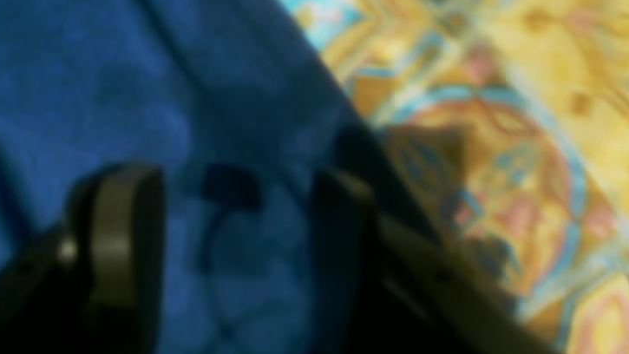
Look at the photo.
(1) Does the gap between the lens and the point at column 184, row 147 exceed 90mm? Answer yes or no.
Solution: Yes
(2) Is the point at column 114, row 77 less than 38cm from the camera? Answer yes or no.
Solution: Yes
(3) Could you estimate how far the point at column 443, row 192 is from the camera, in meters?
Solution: 0.189m
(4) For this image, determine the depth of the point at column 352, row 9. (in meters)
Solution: 0.178m
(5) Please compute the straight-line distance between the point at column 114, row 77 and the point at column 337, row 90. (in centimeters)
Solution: 8.1cm
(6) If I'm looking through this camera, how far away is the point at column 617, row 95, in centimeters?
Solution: 19.6cm
